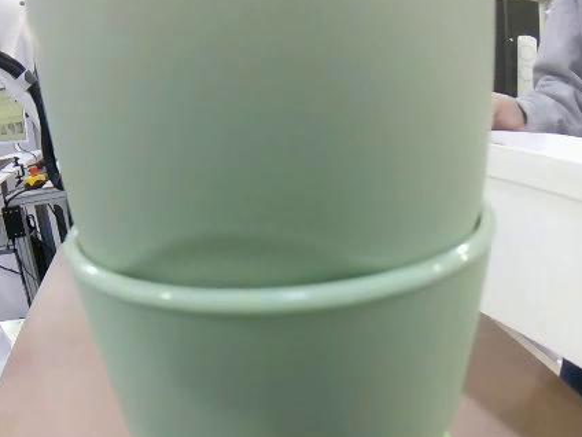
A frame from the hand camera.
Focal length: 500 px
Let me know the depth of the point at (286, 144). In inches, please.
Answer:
Around 2.2 in.
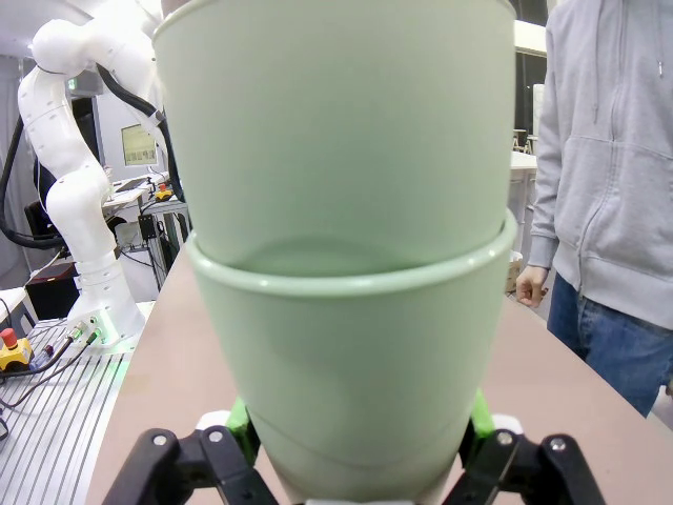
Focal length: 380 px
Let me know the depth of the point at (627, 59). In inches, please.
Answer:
Around 14.6 in.
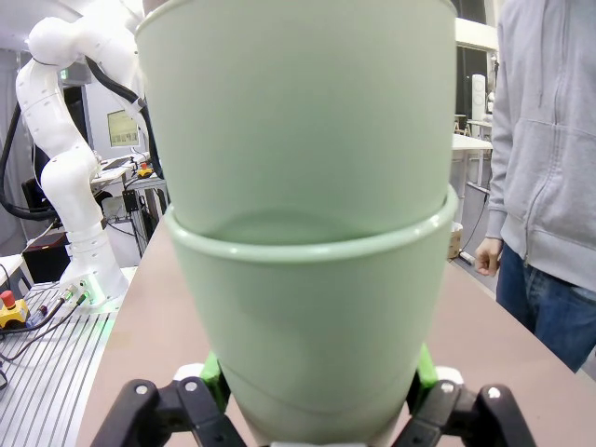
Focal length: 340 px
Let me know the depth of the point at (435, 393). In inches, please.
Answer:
Around 3.6 in.
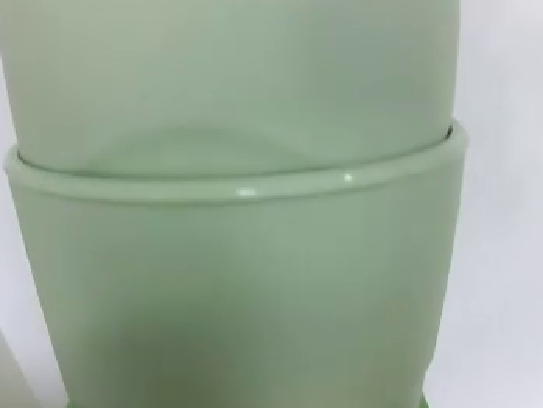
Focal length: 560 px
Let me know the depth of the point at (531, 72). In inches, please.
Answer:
Around 10.1 in.
